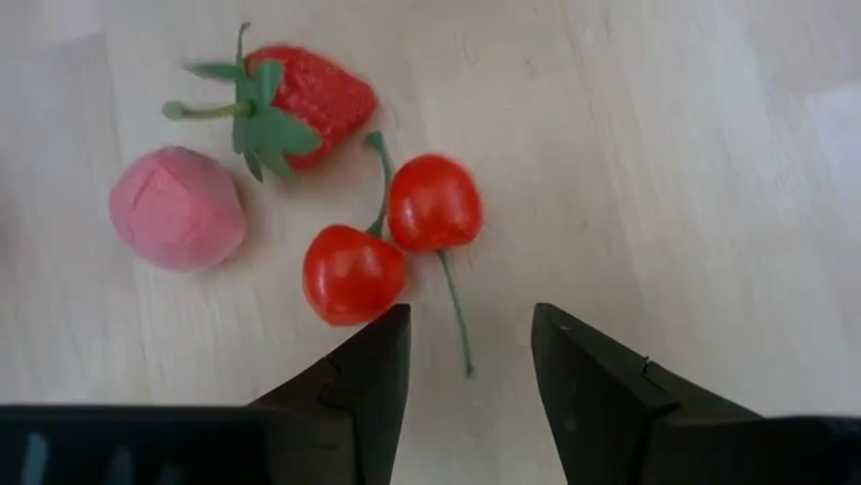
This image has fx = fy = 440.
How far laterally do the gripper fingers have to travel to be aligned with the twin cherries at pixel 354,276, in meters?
Left by 0.029m.

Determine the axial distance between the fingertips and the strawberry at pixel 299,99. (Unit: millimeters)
11mm.

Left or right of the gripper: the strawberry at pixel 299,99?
Left.

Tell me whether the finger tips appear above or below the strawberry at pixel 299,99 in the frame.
Below.

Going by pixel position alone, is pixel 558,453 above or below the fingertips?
Below.

